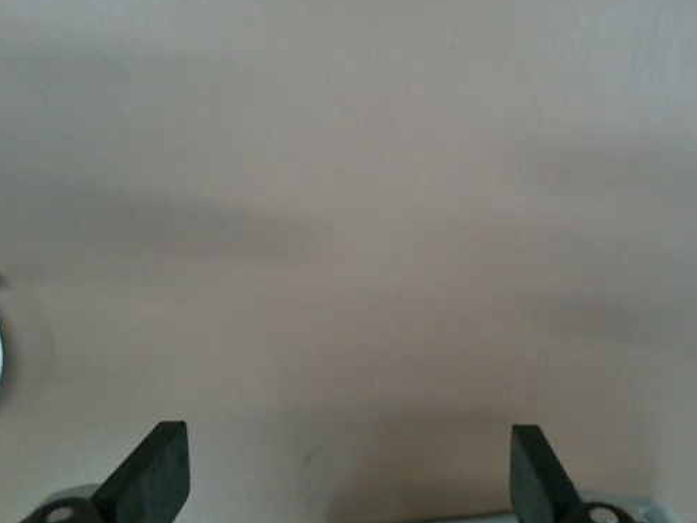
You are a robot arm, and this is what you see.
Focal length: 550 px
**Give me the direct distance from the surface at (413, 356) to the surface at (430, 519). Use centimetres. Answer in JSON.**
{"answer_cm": 15.5}

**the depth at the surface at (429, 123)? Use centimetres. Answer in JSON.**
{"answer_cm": 33.8}

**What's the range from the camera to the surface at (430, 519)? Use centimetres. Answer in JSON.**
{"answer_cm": 45.2}

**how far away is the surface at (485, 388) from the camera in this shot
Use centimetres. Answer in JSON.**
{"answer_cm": 40.2}

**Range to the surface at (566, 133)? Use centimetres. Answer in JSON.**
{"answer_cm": 33.2}

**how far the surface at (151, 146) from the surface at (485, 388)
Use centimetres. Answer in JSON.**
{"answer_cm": 28.7}

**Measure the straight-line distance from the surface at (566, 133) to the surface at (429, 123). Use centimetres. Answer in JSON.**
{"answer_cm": 8.6}

